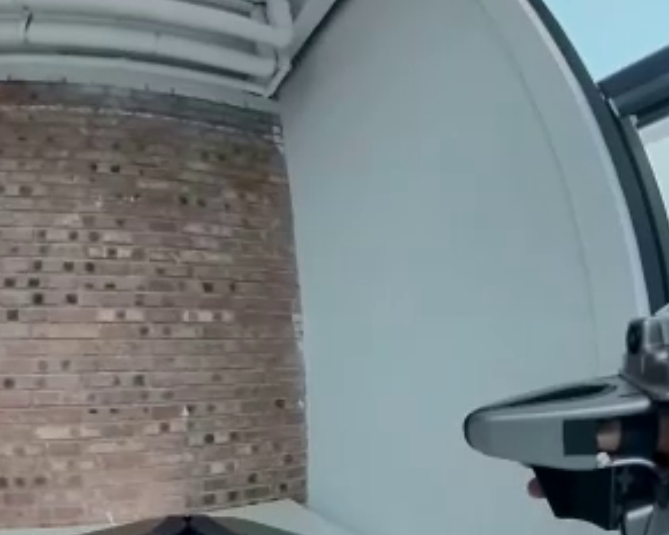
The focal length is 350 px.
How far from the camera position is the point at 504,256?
946 millimetres

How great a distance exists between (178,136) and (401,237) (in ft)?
3.19

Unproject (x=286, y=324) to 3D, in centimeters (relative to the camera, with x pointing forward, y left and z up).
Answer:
(144.5, 19.2, -23.4)

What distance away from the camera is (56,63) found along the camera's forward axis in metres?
1.00

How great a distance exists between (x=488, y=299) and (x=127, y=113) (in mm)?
1444

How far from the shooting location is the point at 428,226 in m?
1.13

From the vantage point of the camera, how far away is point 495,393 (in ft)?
2.93

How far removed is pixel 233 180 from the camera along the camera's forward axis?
1486mm

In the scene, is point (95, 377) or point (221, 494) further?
point (221, 494)

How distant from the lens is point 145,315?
42.24 inches

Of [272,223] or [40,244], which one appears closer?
[40,244]

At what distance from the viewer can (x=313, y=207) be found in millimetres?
1542

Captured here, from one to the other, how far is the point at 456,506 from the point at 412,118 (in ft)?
3.81

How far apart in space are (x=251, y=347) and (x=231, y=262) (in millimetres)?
350

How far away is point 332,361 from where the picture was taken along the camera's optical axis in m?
1.35

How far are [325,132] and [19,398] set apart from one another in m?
1.56

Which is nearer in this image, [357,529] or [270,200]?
[357,529]

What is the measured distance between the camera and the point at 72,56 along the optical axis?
1033 millimetres

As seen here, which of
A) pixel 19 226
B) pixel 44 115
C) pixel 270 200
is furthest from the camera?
pixel 270 200

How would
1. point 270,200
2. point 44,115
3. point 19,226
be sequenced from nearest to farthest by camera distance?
1. point 19,226
2. point 44,115
3. point 270,200

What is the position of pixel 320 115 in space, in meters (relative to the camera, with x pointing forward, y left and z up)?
(1.567, 0.031, 0.657)

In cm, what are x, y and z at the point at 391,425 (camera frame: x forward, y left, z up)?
(110.0, -21.0, -49.4)

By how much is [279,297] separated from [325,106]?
0.84 meters
